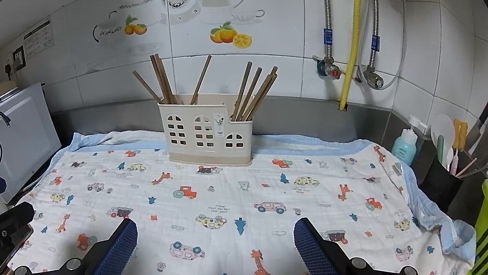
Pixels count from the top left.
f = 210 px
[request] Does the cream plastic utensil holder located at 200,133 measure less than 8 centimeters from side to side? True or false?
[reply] False
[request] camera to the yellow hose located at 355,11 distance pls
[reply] It's about 29.9 centimeters away.
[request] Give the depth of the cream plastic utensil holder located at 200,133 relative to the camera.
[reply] Somewhere near 43.1 centimeters.
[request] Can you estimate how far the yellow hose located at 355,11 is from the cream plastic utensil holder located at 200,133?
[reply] Around 46.9 centimeters, point to point.
